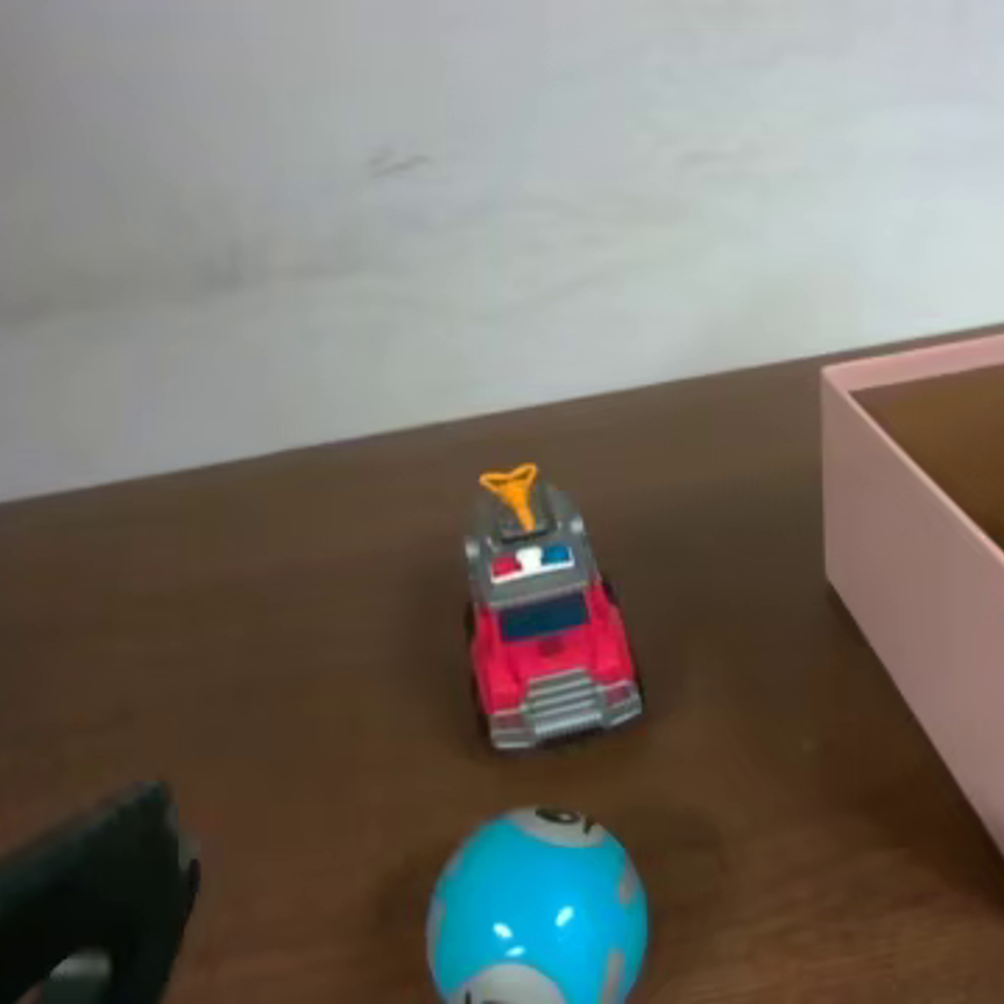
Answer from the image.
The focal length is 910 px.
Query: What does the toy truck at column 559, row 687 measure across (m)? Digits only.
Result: 0.056
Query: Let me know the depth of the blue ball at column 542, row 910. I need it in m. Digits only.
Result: 0.227
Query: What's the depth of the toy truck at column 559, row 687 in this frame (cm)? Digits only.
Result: 32.7
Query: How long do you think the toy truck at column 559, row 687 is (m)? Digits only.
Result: 0.107
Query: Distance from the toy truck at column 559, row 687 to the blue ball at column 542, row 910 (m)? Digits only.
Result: 0.107
